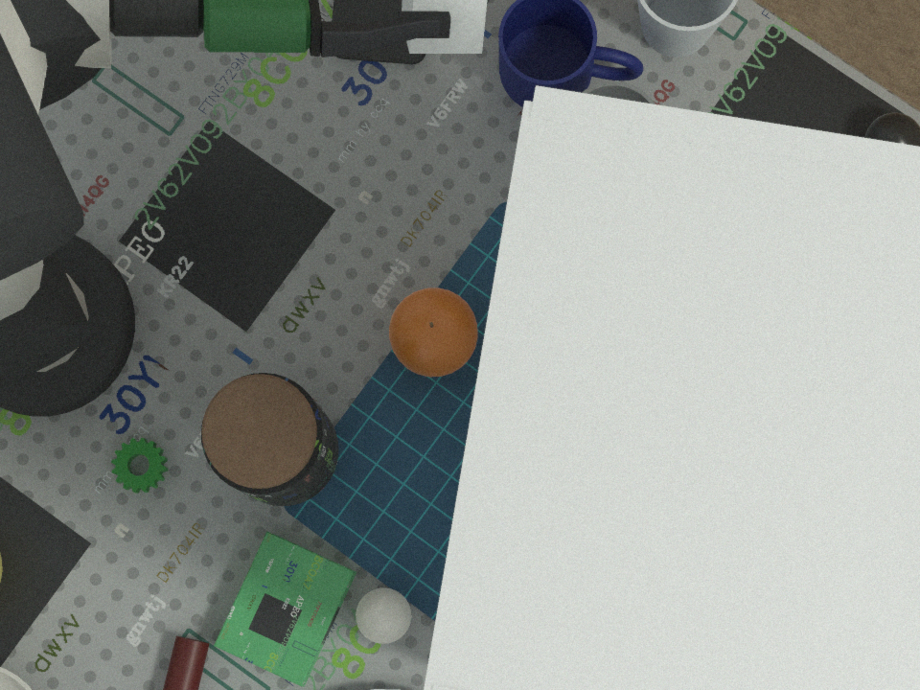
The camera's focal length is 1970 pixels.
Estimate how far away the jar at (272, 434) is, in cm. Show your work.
True size ≈ 8.2 cm
Opposite edges: (244, 493), (298, 384)
Size in the image = √((298 − 244)² + (493 − 384)²) = 122 px
Distance from the camera = focal length × true size ÷ size in the image = 1970 × 8.2 ÷ 122 = 132.4 cm
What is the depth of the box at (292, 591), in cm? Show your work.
True size ≈ 9.0 cm
Opposite edges: (258, 666), (312, 551)
Size in the image = √((312 − 258)² + (666 − 551)²) = 127 px
Distance from the camera = focal length × true size ÷ size in the image = 1970 × 9.0 ÷ 127 = 139.6 cm
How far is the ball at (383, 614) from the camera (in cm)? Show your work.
True size ≈ 3.8 cm
Opposite edges: (363, 635), (402, 596)
Size in the image = √((402 − 363)² + (635 − 596)²) = 55 px
Distance from the camera = focal length × true size ÷ size in the image = 1970 × 3.8 ÷ 55 = 136.1 cm
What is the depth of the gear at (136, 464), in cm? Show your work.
True size ≈ 3.6 cm
Opposite edges: (116, 457), (162, 474)
Size in the image = √((162 − 116)² + (474 − 457)²) = 49 px
Distance from the camera = focal length × true size ÷ size in the image = 1970 × 3.6 ÷ 49 = 144.7 cm
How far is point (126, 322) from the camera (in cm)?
143.6
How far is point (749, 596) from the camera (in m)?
0.77
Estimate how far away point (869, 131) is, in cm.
144.6
